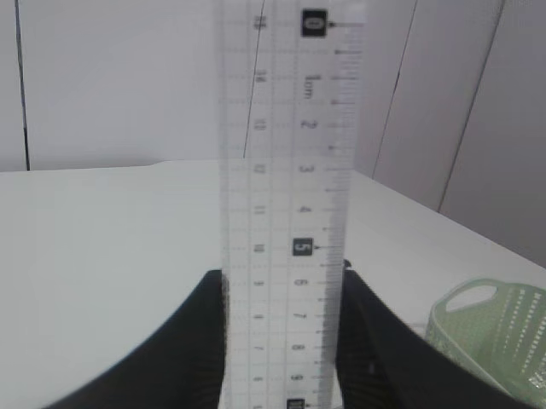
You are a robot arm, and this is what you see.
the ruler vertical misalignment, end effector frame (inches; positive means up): +1.3
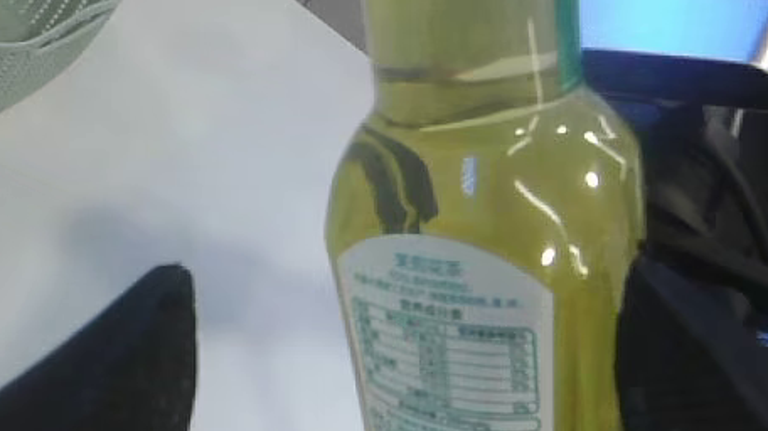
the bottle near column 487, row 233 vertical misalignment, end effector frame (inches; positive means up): +0.4
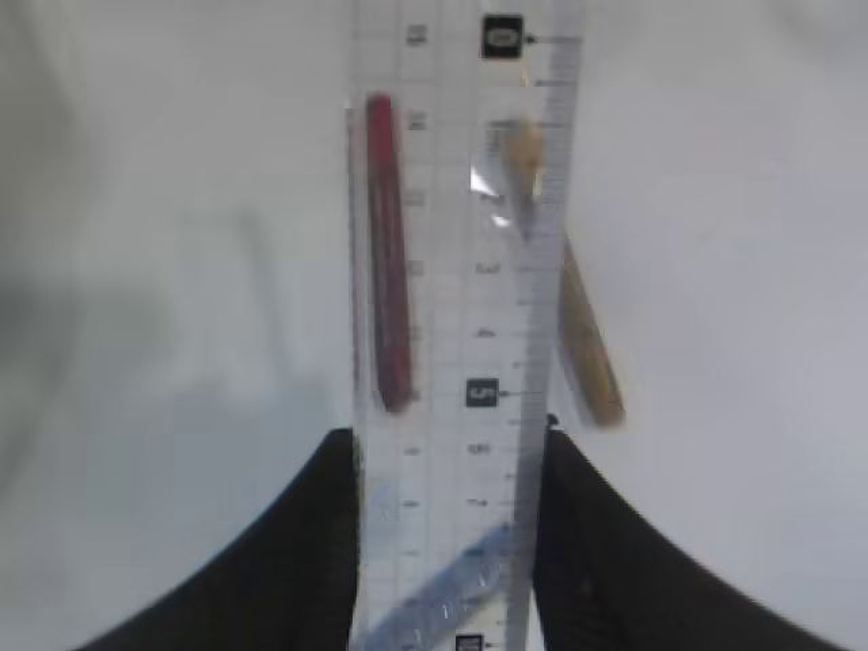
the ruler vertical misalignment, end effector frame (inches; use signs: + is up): +1.6
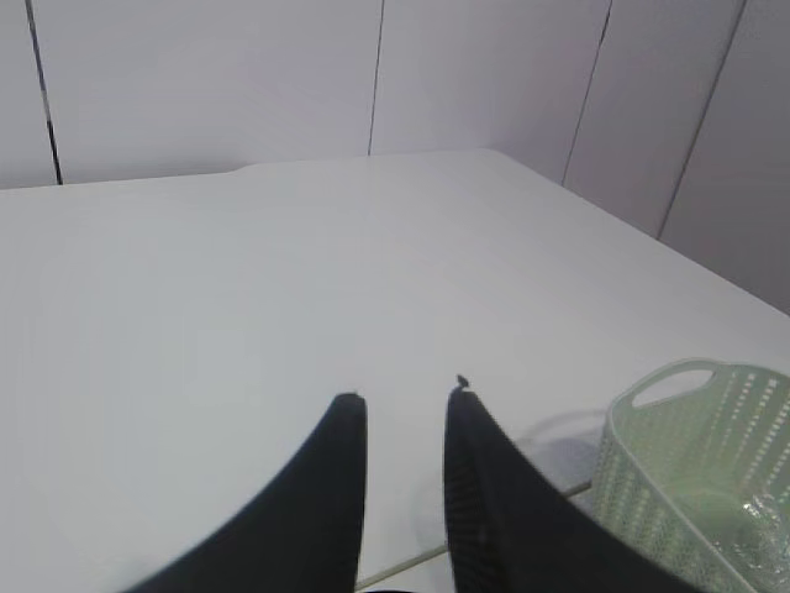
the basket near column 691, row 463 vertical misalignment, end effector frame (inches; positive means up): -7.1
